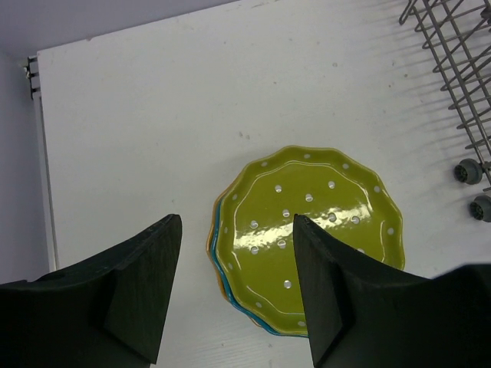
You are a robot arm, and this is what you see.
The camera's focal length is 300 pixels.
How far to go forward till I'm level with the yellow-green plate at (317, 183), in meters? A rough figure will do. About 0.13 m.
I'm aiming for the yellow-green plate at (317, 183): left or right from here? The answer is right.
